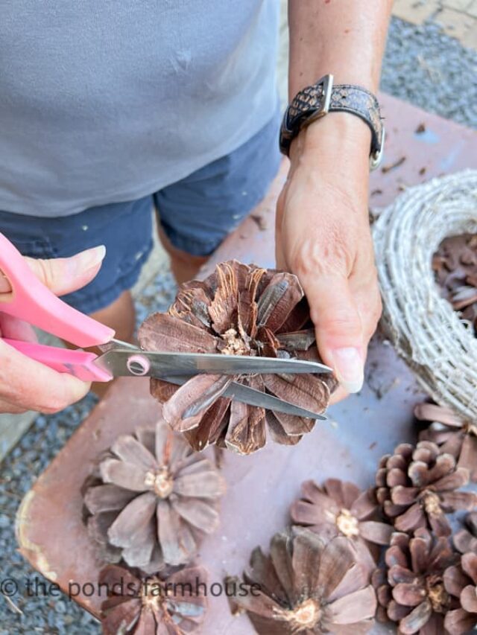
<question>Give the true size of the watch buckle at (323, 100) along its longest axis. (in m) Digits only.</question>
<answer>0.033</answer>
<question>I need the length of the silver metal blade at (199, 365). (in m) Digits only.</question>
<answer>0.112</answer>
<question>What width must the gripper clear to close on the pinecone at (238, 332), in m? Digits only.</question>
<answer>0.093</answer>
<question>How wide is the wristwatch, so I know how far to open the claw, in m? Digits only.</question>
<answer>0.056</answer>
